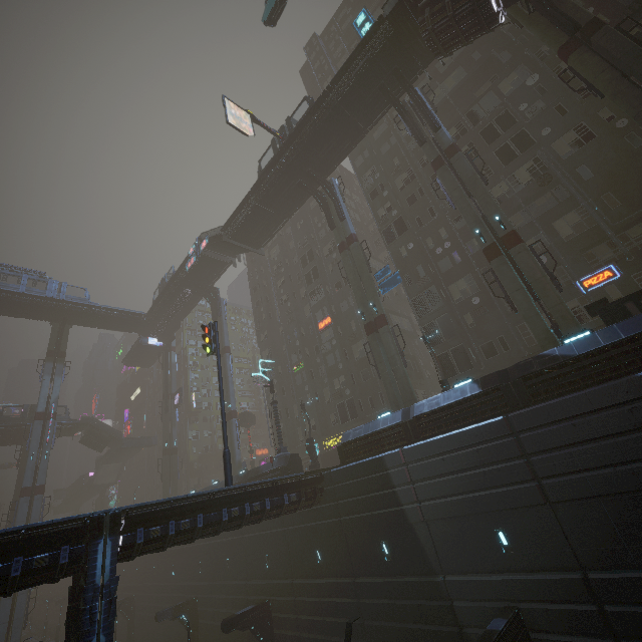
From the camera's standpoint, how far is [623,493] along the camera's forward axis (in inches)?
459

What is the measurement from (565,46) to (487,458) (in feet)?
81.5

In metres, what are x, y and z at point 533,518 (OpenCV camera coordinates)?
(8.94, 8.31, 13.53)

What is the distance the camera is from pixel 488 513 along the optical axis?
14.6 m

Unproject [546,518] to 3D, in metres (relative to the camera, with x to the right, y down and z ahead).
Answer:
(9.28, 8.12, 13.23)

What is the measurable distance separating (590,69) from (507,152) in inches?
382

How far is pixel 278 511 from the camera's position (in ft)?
62.5

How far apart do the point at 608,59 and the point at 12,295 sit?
62.3m

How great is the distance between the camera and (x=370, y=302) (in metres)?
27.2

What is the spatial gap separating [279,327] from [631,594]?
41587 millimetres

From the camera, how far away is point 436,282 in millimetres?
29562

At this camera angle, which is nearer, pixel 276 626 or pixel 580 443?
pixel 580 443

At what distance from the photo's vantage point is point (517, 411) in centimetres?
1451

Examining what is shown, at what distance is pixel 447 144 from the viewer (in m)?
24.5

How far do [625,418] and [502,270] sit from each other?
10633 mm

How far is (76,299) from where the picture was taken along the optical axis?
46.6m

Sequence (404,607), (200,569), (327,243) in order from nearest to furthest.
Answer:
1. (404,607)
2. (200,569)
3. (327,243)

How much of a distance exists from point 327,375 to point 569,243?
25144 mm

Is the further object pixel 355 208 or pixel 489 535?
pixel 355 208

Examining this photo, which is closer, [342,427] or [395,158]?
[342,427]

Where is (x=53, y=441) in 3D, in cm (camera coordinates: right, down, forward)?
(-3503, 1584, 4206)

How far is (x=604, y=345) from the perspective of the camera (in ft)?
43.2

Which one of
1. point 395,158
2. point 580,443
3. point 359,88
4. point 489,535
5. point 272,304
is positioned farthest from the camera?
point 272,304
